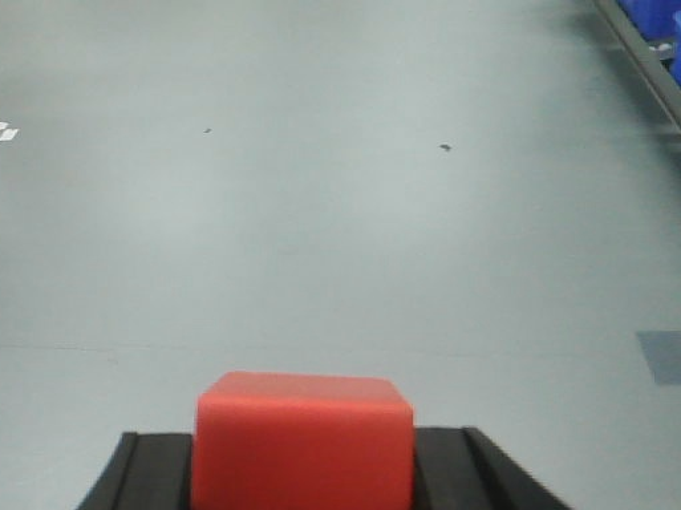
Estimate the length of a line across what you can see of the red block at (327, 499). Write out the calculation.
True size ≈ 3.7 cm
Endpoints: (191, 493), (411, 504)
Size in the image = sqrt((411 - 191)^2 + (504 - 493)^2) = 220 px
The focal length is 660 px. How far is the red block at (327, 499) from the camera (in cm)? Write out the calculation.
Depth = focal length * true size / size in the image = 660 * 3.7 / 220 = 11.1 cm
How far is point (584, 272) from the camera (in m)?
1.385
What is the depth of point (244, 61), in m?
2.396
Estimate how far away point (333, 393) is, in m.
0.108
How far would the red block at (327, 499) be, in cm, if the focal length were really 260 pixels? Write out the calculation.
Depth = focal length * true size / size in the image = 260 * 3.7 / 220 = 4.4 cm
